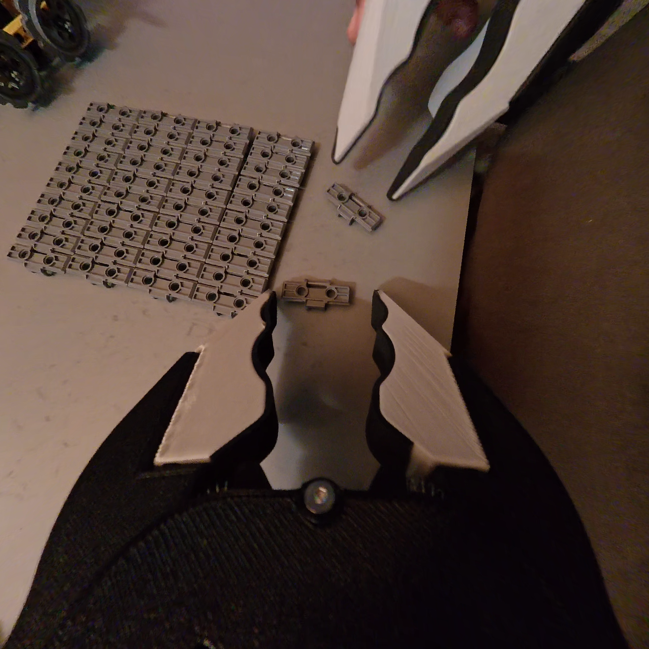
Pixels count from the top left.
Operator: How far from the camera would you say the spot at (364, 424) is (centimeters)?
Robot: about 14.0 centimeters
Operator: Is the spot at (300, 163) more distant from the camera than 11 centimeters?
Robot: yes
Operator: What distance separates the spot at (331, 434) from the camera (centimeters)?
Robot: about 13.9 centimeters
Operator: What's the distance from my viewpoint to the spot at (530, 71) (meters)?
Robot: about 0.120 meters
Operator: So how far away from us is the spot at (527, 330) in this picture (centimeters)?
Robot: about 12.9 centimeters
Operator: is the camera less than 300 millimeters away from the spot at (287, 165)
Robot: yes
